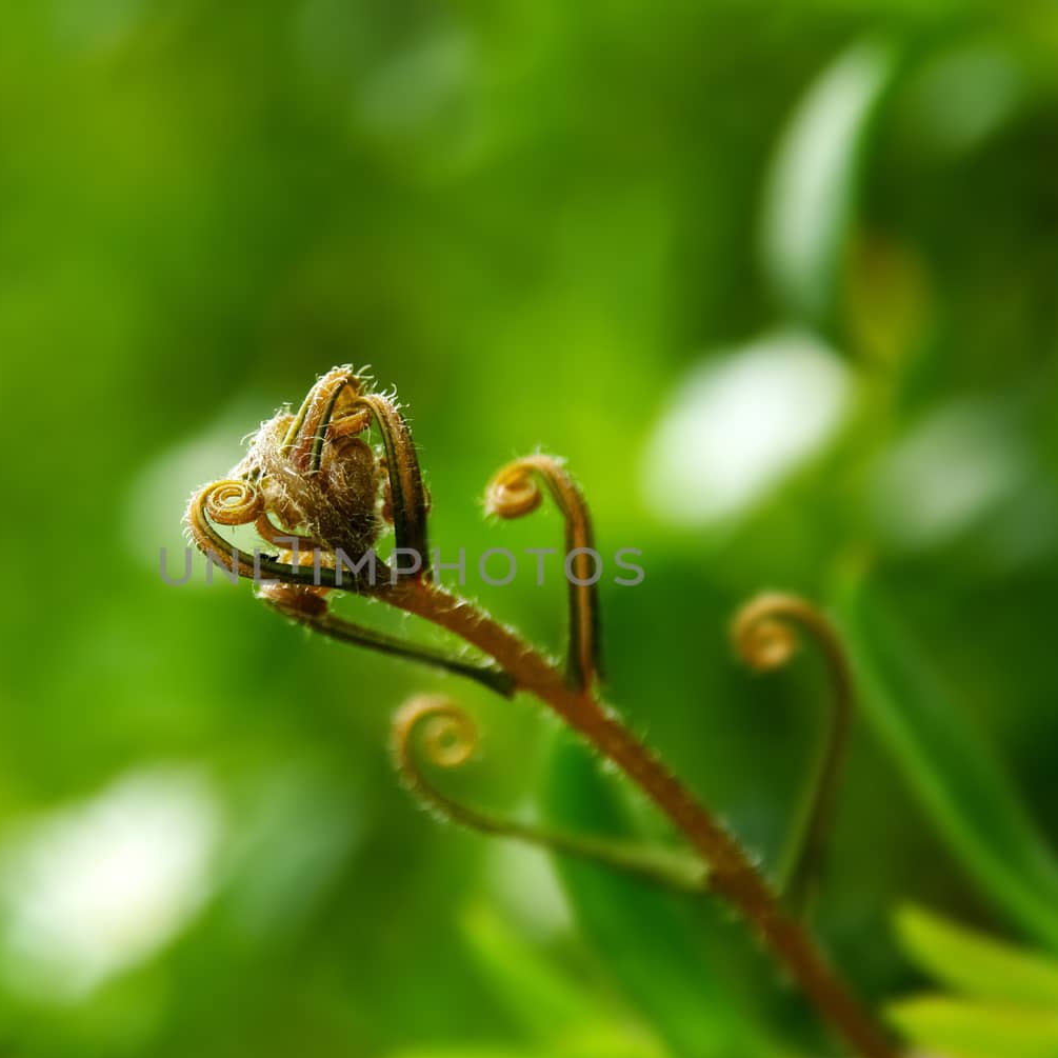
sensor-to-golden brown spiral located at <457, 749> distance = 107 millimeters
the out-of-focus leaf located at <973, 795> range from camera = 119 millimeters
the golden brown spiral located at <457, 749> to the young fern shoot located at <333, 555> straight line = 15 millimeters
